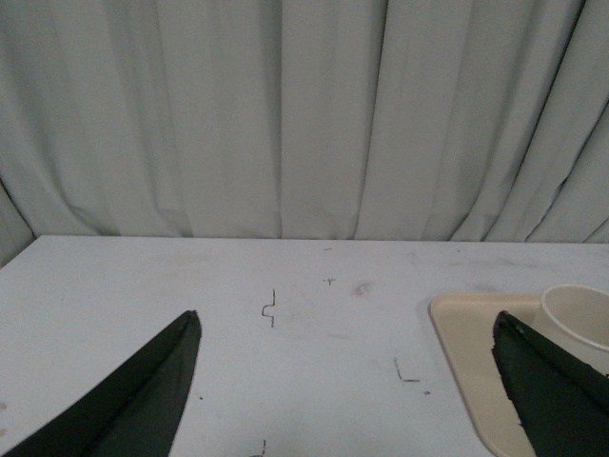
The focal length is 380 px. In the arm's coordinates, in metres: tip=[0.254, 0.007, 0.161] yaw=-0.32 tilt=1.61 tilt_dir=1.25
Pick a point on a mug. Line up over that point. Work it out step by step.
Mug: pixel (579, 315)
Going straight down, the gripper lands: below the picture
Gap right in the picture ≈ 0.300 m
Gap up in the picture ≈ 0.239 m
Picture right, in the arm's axes = (cos(yaw), sin(yaw)) = (cos(-0.32), sin(-0.32)) = (0.949, -0.315)
Picture up, in the arm's axes = (-sin(yaw), cos(yaw)) = (0.315, 0.949)
Move = gap right × picture right + gap up × picture up = 0.300 × (0.949, -0.315) + 0.239 × (0.315, 0.949) = (0.360, 0.132) m
Goal = tip + move = (0.254, 0.007) + (0.360, 0.132) = (0.614, 0.139) m
Length of the move = √(0.360² + 0.132²) = 0.383 m
Lined up already (within 0.02 m)? 0.383 ≥ 0.02, so no
